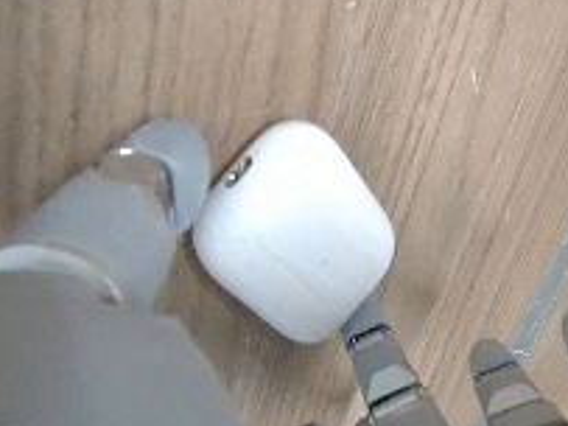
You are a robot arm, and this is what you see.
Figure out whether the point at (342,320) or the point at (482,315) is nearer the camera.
the point at (342,320)
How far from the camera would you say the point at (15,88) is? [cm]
12.9 cm
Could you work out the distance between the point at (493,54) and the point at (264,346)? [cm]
10.9 cm
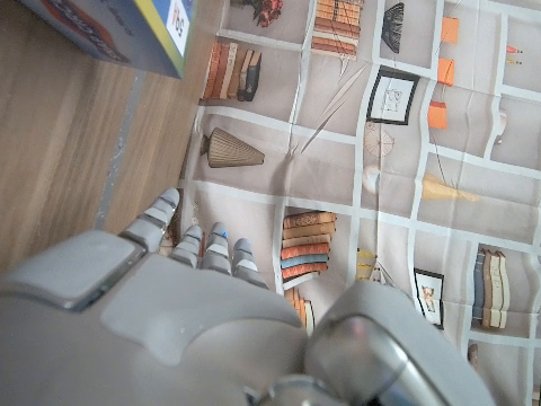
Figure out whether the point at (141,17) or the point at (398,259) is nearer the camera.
the point at (141,17)
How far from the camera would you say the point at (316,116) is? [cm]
56.7 cm
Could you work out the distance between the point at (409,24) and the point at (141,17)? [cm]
70.9 cm
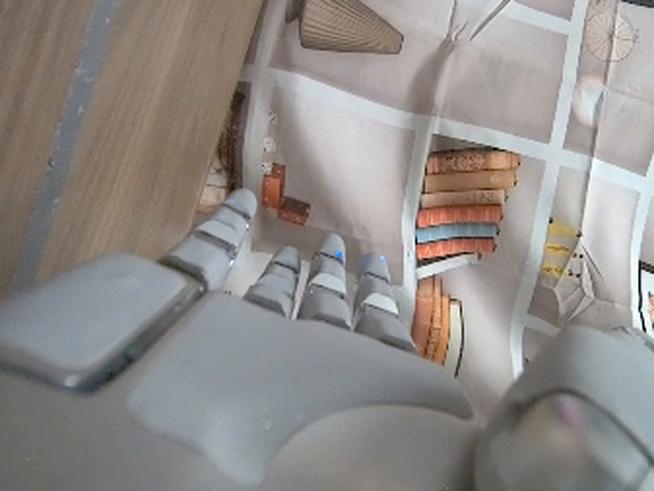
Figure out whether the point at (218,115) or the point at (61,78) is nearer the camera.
the point at (61,78)
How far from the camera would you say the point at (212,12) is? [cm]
34.8 cm
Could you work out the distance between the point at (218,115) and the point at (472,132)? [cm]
28.2 cm
